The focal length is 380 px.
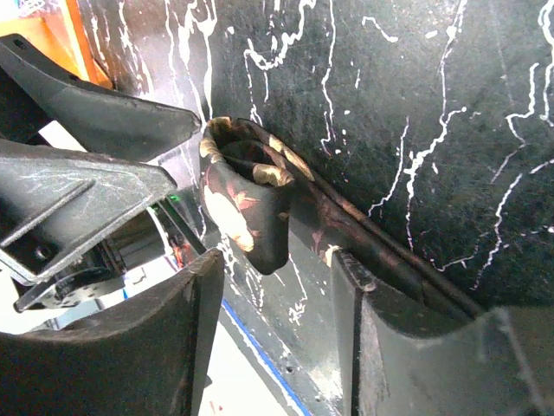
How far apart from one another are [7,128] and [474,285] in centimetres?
23.6

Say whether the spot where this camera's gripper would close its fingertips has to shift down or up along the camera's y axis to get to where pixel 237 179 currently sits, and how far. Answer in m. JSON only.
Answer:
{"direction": "up", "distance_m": 0.029}

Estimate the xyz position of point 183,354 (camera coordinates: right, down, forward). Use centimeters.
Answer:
(-2.3, 3.6, 9.4)

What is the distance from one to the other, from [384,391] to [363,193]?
82mm

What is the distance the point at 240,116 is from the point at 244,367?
1.061 feet

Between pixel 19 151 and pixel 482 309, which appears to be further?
pixel 19 151

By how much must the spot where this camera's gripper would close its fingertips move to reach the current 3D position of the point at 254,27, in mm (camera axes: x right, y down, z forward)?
(-9, -92, 2)

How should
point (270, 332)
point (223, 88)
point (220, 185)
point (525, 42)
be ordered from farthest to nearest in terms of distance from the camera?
point (270, 332), point (223, 88), point (220, 185), point (525, 42)

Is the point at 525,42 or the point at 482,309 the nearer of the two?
the point at 525,42

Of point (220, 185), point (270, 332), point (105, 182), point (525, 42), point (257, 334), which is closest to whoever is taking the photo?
point (525, 42)

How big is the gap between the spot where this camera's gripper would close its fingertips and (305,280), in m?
0.06

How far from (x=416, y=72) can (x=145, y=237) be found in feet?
1.17

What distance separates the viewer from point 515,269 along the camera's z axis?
0.319 feet

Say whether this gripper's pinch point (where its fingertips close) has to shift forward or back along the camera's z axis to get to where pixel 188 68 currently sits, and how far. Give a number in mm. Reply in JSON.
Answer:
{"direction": "forward", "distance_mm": 70}

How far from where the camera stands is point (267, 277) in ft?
0.82

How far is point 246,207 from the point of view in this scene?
0.445ft

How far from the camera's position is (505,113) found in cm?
8.4

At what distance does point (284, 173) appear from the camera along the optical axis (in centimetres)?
14.0

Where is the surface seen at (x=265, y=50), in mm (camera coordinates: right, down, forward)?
(-5, -63, 152)

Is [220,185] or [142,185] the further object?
[142,185]

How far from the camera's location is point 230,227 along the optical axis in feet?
0.47

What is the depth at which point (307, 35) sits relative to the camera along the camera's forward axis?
128mm

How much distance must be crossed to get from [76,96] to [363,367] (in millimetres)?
224

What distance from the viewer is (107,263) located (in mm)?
379

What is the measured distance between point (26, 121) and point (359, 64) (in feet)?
0.65

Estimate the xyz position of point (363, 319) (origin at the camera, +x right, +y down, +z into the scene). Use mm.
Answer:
(19, 25, 82)

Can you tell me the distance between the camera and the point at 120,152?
0.807ft
